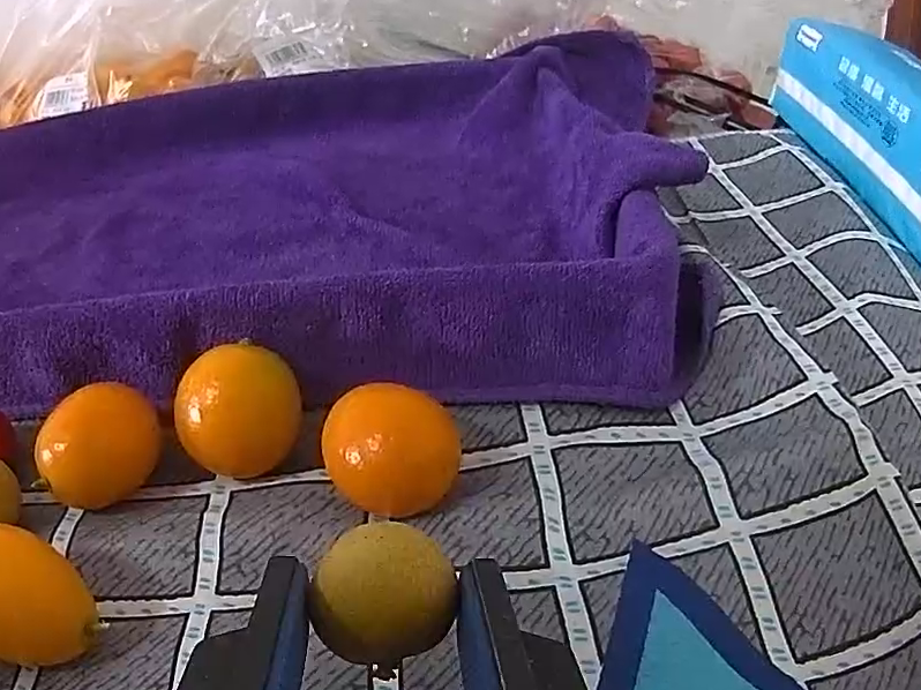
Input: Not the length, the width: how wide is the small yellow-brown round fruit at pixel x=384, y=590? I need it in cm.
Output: 2.4 cm
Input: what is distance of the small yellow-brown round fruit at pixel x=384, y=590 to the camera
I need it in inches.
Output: 4.2 in
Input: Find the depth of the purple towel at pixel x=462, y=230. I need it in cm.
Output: 26.3 cm
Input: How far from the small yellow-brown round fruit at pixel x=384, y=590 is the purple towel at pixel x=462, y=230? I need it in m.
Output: 0.184 m
